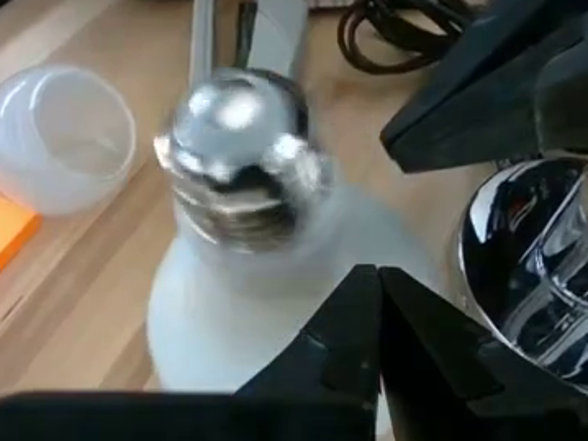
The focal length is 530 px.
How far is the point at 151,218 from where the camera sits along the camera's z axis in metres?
0.218

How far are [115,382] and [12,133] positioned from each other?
0.093 m

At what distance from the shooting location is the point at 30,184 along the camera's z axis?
0.628 ft

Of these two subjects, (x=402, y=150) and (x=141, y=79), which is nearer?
(x=402, y=150)

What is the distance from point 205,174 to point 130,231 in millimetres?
113

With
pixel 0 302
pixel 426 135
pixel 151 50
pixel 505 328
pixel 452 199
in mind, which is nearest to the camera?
pixel 426 135

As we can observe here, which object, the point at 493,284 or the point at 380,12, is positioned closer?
the point at 493,284

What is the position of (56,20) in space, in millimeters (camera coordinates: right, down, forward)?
(-129, -109, 287)

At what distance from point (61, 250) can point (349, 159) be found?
0.406 ft

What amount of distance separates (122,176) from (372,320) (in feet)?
0.535

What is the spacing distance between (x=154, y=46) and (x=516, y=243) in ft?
0.661

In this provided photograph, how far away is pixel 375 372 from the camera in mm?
64

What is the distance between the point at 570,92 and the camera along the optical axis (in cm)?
11.5

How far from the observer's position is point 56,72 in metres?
0.198

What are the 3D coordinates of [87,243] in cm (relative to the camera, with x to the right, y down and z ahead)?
(-8.1, 0.9, 21.2)

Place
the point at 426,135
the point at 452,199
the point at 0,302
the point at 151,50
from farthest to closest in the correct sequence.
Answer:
1. the point at 151,50
2. the point at 452,199
3. the point at 0,302
4. the point at 426,135

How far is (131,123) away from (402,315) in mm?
175

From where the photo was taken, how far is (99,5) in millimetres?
294

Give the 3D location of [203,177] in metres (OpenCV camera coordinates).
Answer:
(-0.019, -0.009, 0.113)

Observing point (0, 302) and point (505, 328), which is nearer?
point (505, 328)

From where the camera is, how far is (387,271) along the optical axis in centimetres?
10.2

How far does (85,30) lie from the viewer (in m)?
0.283

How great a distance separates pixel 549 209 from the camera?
0.195m
